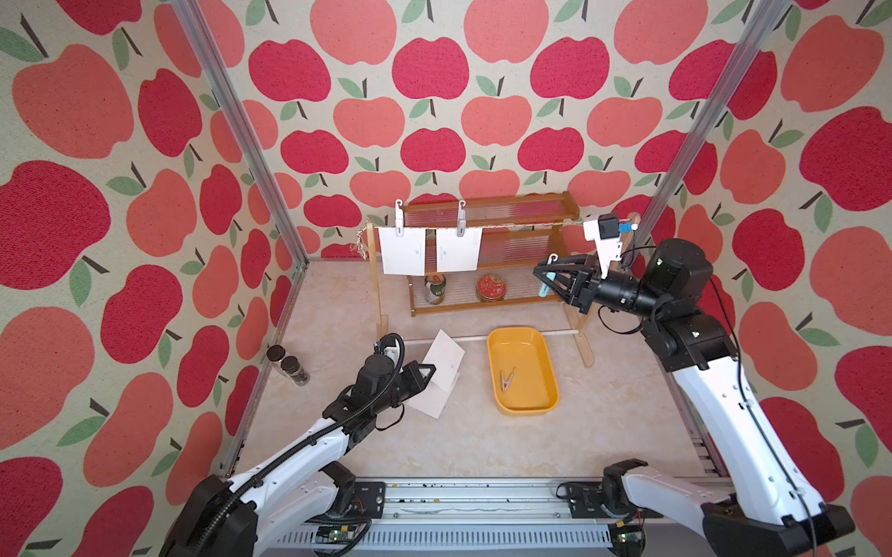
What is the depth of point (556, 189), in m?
1.07
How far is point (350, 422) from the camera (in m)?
0.59
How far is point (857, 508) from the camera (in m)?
0.57
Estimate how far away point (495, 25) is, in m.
0.76
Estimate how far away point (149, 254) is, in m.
0.62
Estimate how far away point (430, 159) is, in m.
0.99
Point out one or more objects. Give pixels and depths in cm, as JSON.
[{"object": "pink clothespin", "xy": [504, 384], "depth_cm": 91.5}, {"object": "red lid tin", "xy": [490, 287], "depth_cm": 110.2}, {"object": "aluminium base rail", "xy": [420, 512], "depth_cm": 74.2}, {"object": "yellow plastic tray", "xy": [523, 377], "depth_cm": 93.3}]
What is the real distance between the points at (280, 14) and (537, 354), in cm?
103.5
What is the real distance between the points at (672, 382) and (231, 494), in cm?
104.7
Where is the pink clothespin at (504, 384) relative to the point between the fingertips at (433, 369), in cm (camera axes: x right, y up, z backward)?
18.8, -6.0, -9.1
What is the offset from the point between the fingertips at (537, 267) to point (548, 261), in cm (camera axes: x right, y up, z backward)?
1.6, 0.9, 0.9
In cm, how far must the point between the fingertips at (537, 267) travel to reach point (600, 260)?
10.6
